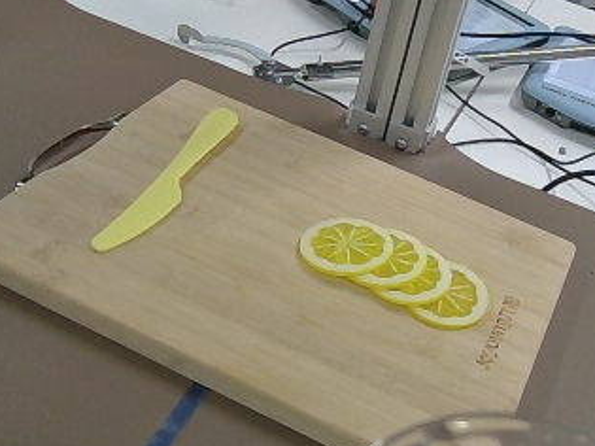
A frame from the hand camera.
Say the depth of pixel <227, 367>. Maybe 479 mm.
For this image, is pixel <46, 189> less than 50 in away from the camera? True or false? True.
